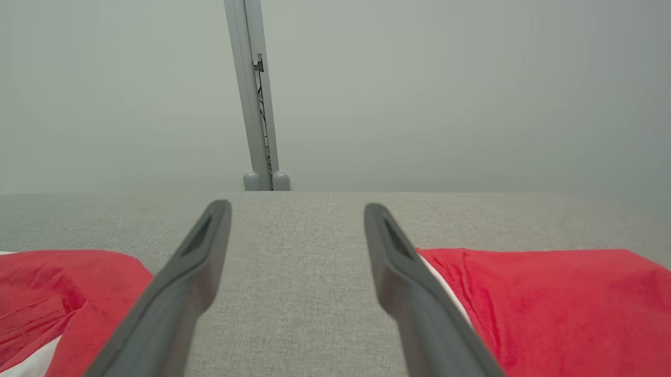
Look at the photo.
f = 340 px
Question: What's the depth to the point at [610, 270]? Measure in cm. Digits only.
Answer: 28.0

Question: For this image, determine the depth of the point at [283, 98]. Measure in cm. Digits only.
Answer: 68.4

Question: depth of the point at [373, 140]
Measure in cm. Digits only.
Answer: 71.6

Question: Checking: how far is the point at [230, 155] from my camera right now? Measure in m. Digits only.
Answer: 0.755

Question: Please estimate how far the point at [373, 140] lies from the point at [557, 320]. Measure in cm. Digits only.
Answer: 51.3

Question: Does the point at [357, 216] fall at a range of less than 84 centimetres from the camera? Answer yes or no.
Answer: yes

